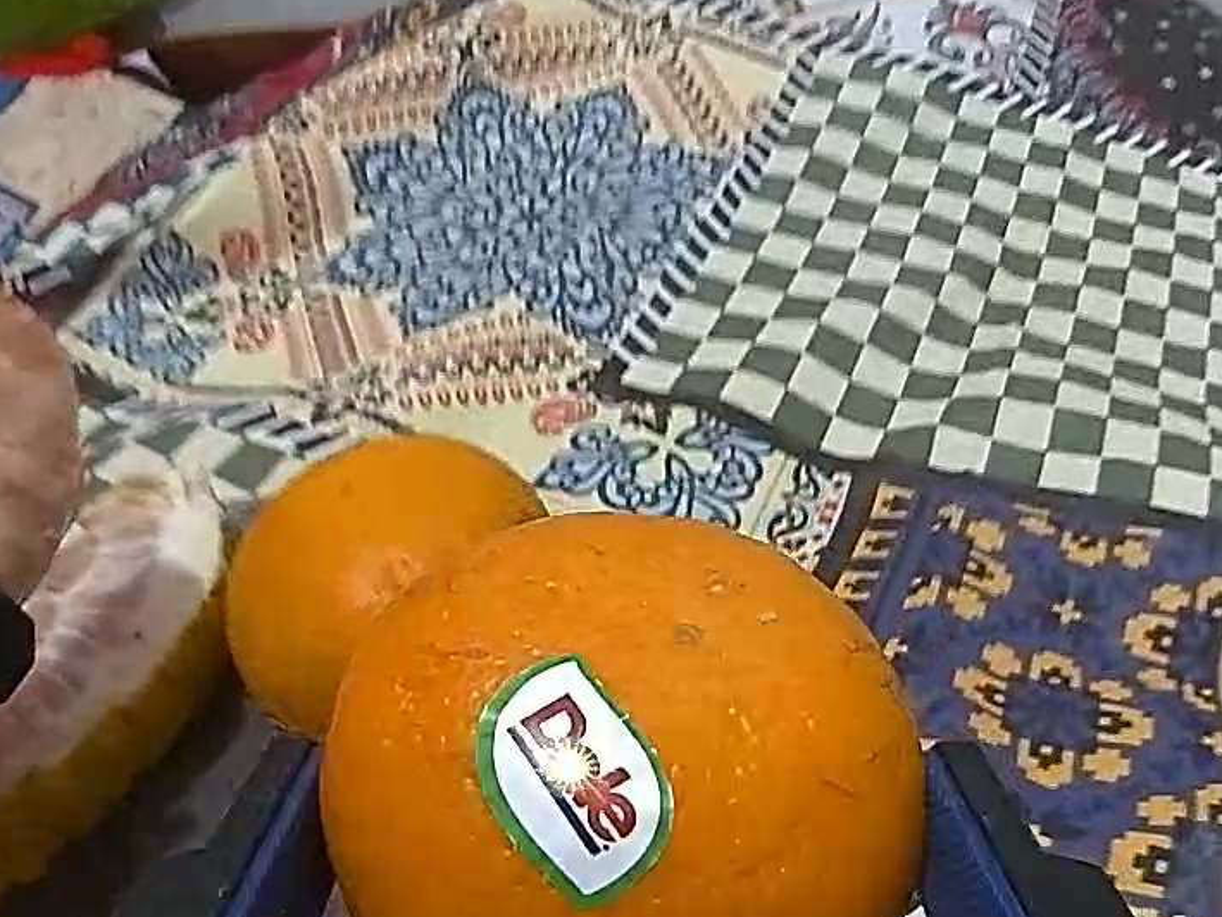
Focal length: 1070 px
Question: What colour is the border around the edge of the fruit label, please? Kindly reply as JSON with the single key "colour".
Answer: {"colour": "green"}

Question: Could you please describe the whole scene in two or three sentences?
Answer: Two whole oranges sit close together in the foreground, the nearer one bearing a label, with pieces of peeled citrus fruit at the left. Beneath and behind them are brightly patterned fabrics, including a checkered piece and others with floral and star-like designs. Parts of a dark and blue gripper show along the bottom edge.

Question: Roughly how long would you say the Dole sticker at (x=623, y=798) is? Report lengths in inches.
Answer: I'd guess 0.8 inches.

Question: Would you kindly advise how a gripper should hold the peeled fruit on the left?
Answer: Very gently, to avoid squashing it.

